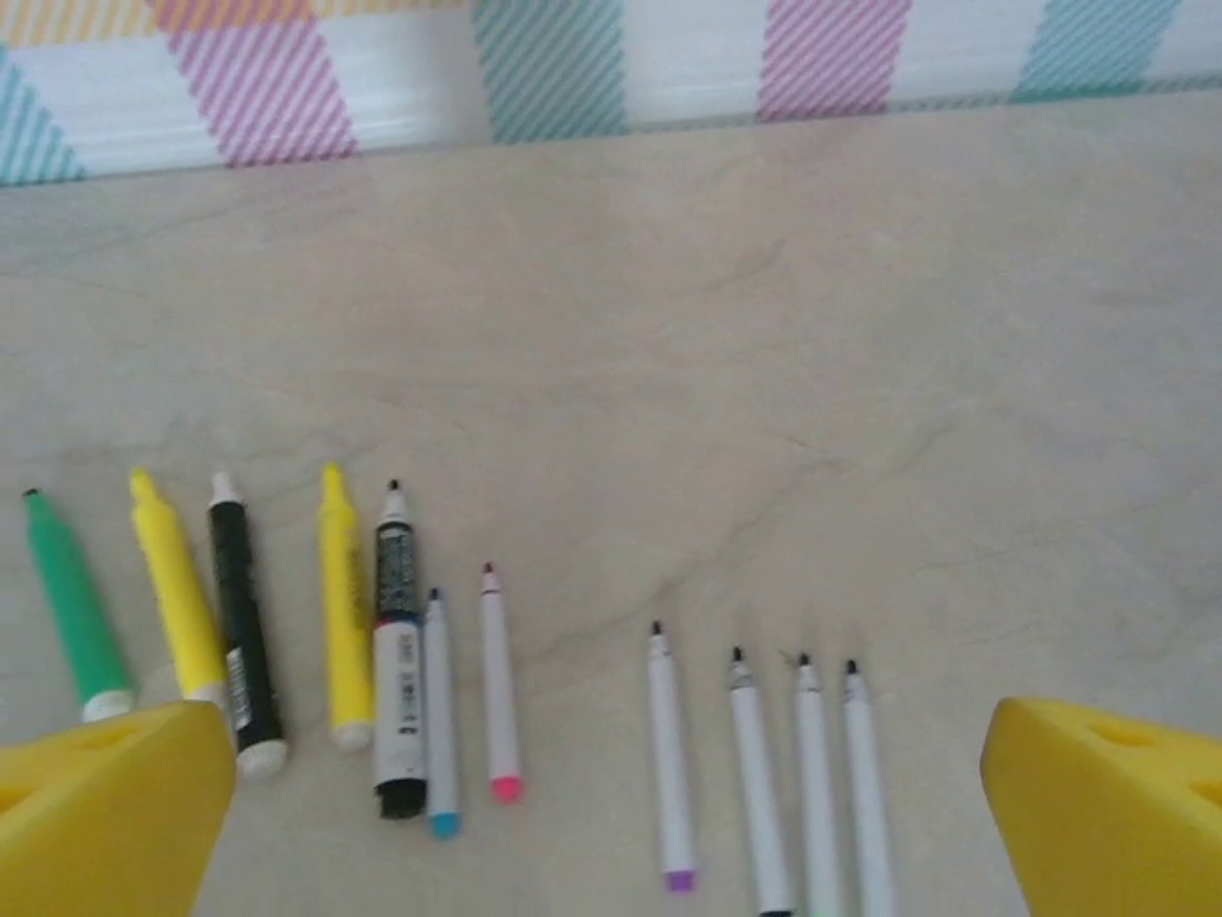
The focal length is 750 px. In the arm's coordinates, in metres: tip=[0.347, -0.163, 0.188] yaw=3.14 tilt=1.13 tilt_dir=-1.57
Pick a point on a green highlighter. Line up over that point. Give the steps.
Green highlighter: at (77, 602)
Spot straight below the gripper: below the picture
Offset right in the picture ~ -0.201 m
Offset up in the picture ~ 0.106 m
Picture right, in the arm's axes = (cos(yaw), sin(yaw)) = (cos(3.14), sin(3.14)) = (-1.000, 0.002)
Picture up, in the arm's axes = (-sin(yaw), cos(yaw)) = (-0.002, -1.000)
Move = offset right * picture right + offset up * picture up = -0.201 * (-1.000, 0.002) + 0.106 * (-0.002, -1.000) = (0.201, -0.106) m
New position = tip + move = (0.347, -0.163) + (0.201, -0.106) = (0.548, -0.269) m
Length of the move = sqrt(0.201**2 + (-0.106)**2) = 0.227 m
Lined up already (within 0.02 m)? 0.227 >= 0.02, so no
